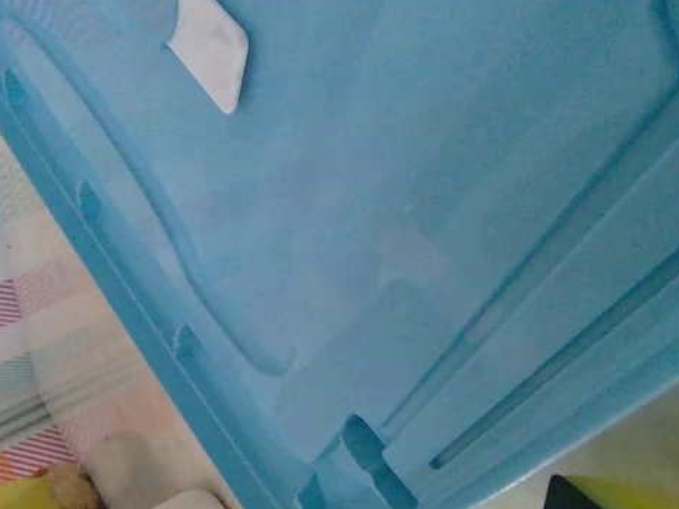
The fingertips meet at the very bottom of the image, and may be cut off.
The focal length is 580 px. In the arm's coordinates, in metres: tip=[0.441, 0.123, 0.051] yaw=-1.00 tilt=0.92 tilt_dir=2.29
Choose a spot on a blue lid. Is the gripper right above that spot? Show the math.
Blue lid: at (409, 244)
Going straight down, the gripper lands at: (433, 419)
Offset right in the image: about -0.009 m
Offset up in the image: about 0.033 m
Image right, in the arm's axes = (cos(yaw), sin(yaw)) = (cos(-1.00), sin(-1.00)) = (0.540, -0.841)
Image up, in the arm's axes = (-sin(yaw), cos(yaw)) = (0.841, 0.540)
Move = offset right * image right + offset up * image up = -0.009 * (0.540, -0.841) + 0.033 * (0.841, 0.540) = (0.023, 0.025) m
Target = tip + move = (0.441, 0.123) + (0.023, 0.025) = (0.464, 0.148) m
Length of the move = sqrt(0.023^2 + 0.025^2) = 0.034 m
Lined up (within 0.02 m)? 0.034 >= 0.02, so no
